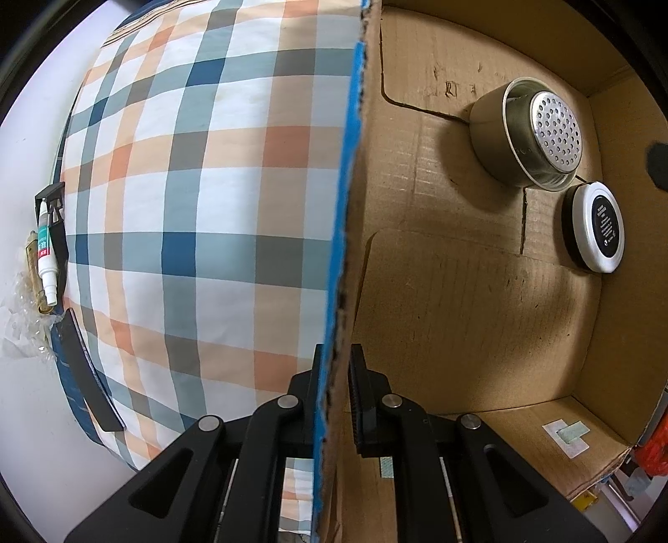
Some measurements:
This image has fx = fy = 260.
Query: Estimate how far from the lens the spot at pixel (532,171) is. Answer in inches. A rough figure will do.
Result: About 4 in
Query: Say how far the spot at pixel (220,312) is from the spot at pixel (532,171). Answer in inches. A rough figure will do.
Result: About 9 in
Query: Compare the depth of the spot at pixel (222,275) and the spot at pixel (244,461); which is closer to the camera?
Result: The spot at pixel (244,461)
